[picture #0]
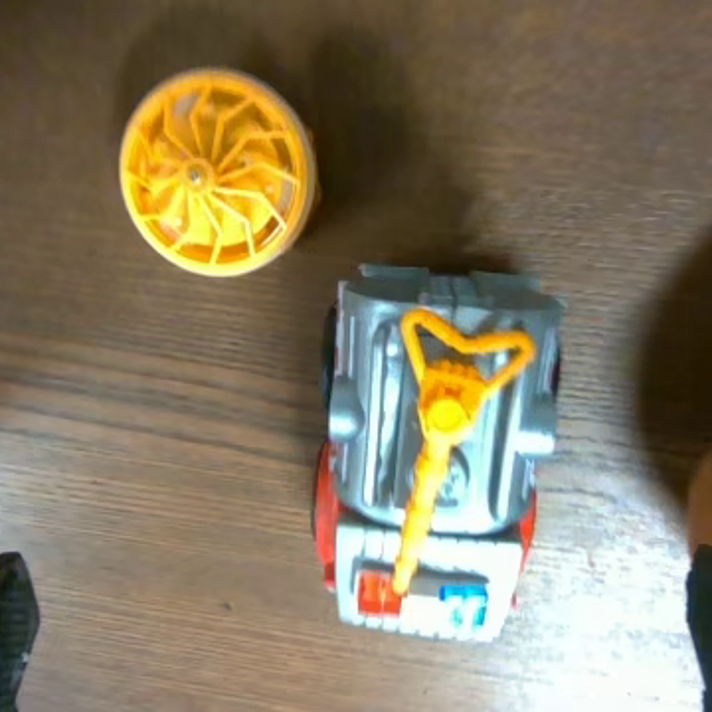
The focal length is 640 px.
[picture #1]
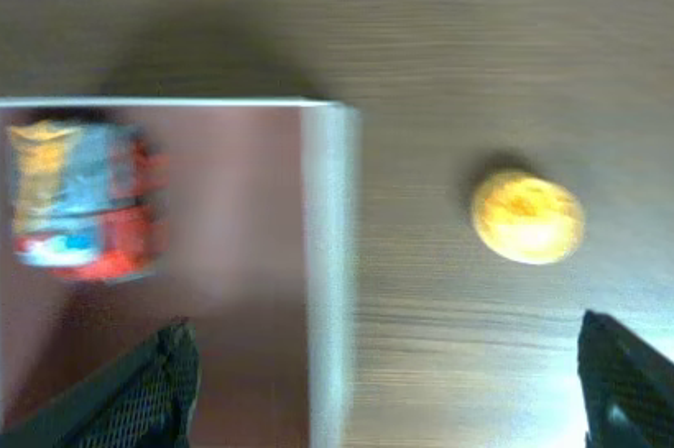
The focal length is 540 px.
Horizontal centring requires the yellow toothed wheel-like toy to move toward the left.
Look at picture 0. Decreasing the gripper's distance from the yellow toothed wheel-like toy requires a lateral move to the left.
